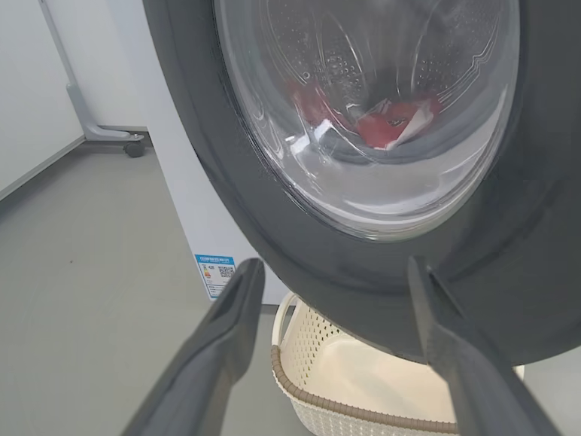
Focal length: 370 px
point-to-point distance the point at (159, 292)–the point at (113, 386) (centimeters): 19.2
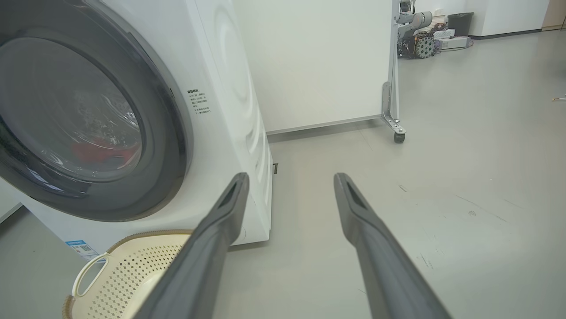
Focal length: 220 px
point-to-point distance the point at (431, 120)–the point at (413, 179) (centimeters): 49.3
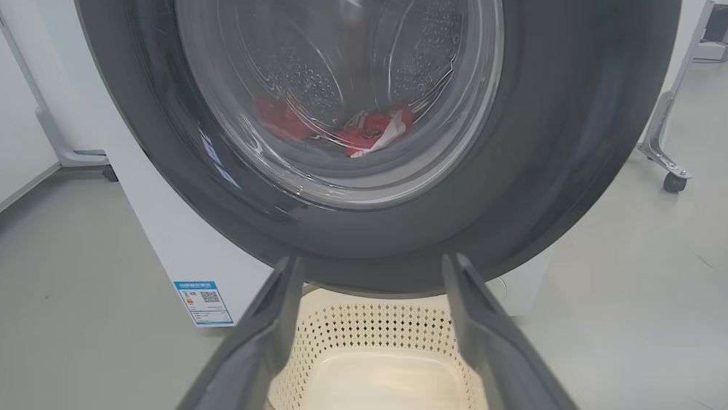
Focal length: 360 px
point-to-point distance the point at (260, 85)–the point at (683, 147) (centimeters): 140.1
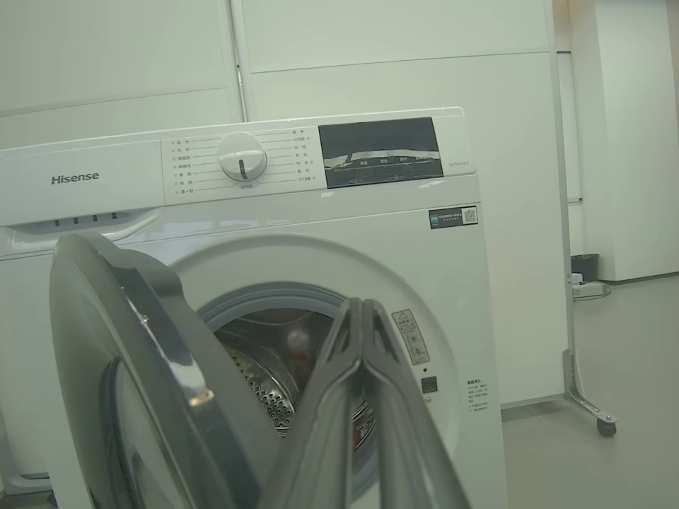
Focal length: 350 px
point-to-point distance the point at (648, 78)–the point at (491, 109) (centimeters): 250.9
